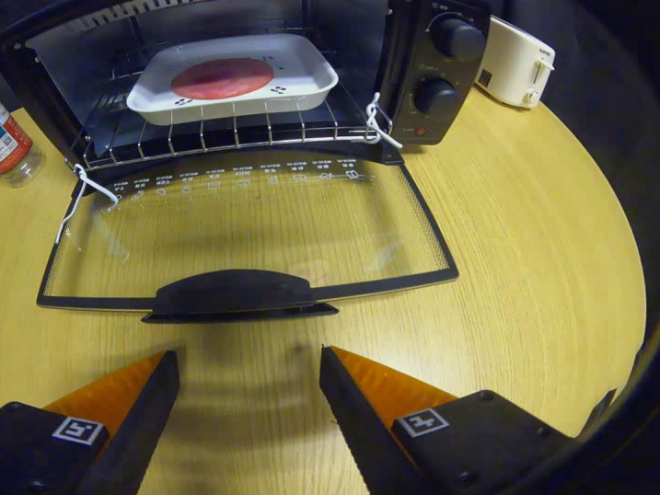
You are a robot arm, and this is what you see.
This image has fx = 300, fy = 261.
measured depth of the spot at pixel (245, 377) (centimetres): 16.7
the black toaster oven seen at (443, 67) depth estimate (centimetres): 17.6
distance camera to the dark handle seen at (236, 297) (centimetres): 16.5
